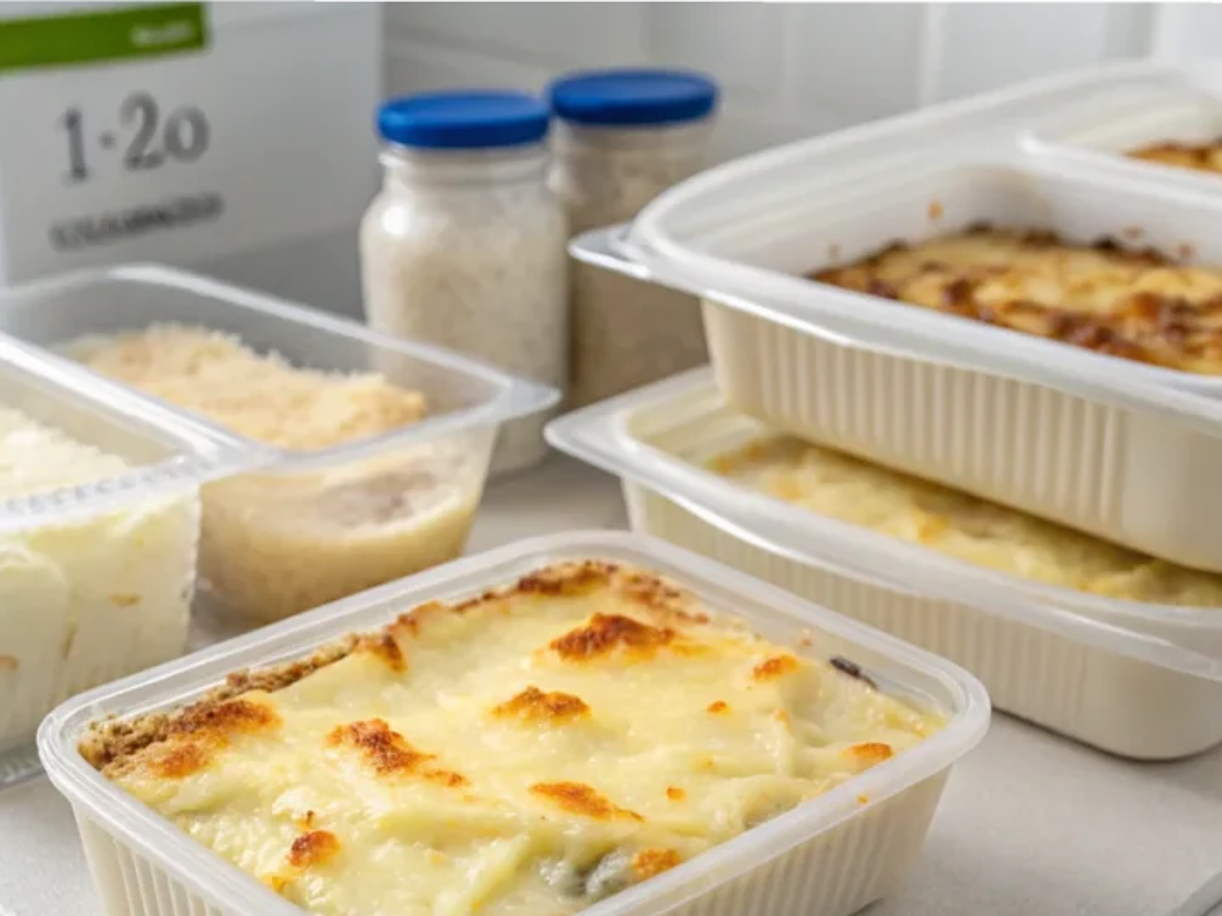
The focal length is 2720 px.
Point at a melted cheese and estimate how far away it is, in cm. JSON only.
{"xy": [509, 758], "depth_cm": 54.7}
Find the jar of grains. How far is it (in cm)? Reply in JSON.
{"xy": [469, 242], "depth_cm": 74.1}
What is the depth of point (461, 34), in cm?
97.3
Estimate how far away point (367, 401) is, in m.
0.698
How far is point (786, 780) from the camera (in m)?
0.536
